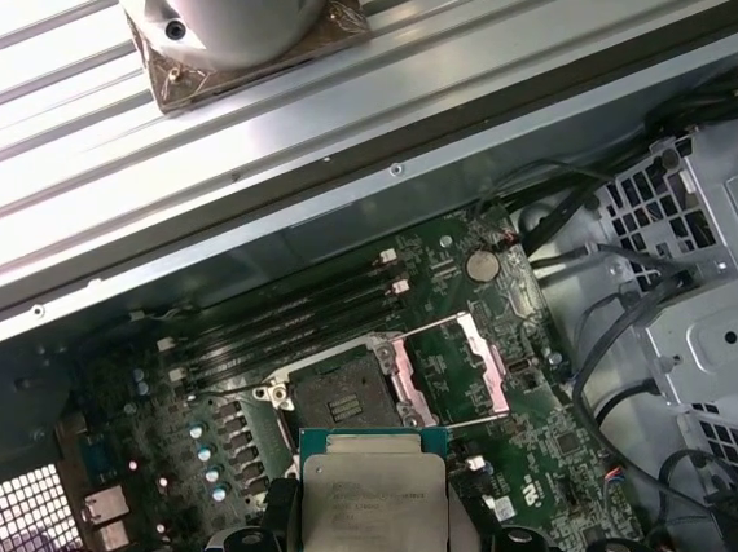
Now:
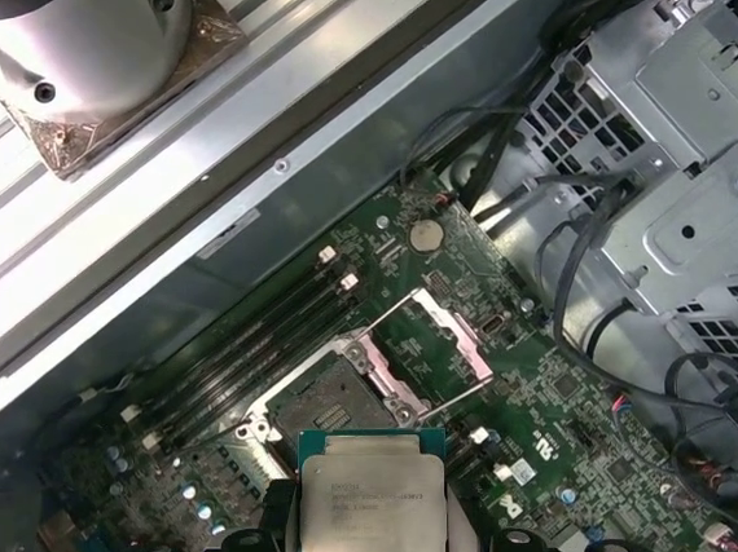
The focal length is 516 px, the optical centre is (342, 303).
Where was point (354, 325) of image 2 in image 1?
[391, 327]
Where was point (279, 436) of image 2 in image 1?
[292, 407]
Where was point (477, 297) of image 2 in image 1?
[511, 337]
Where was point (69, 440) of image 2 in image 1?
[102, 351]
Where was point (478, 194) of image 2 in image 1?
[540, 243]
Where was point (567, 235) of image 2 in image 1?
[614, 307]
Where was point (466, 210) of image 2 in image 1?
[525, 254]
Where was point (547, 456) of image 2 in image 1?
[530, 502]
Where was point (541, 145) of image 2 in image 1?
[614, 216]
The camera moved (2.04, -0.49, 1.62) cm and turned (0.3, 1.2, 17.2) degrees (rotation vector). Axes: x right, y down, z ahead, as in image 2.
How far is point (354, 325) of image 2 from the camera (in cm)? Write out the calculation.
Same point in image 1: (391, 327)
Lens distortion: small
Corrected for the turn = (391, 327) rotated by (-0.3, -1.2, -17.2) degrees = (386, 316)
Shift in x = 386 - 354 = 32 px
Pixels from centre = 386 - 342 = 44 px
Depth = (focal length · move right - pixels from centre · move ahead) / shift = (516 · 2.04 - 44 · 1.62) / 32 = (1052.64 - 71.28) / 32 = 981.36 / 32 = 30.7 cm
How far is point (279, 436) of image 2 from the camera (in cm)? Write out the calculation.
Same point in image 1: (292, 407)
Lens distortion: small
Corrected for the turn = (292, 407) rotated by (-0.3, -1.2, -17.2) degrees = (315, 422)
Shift in x = 315 - 279 = 36 px
Pixels from centre = 315 - 342 = -27 px
Depth = (focal length · move right - pixels from centre · move ahead) / shift = (516 · 2.04 - (-27) · 1.62) / 36 = (1052.64 - (-43.74)) / 36 = 1096.38 / 36 = 30.5 cm
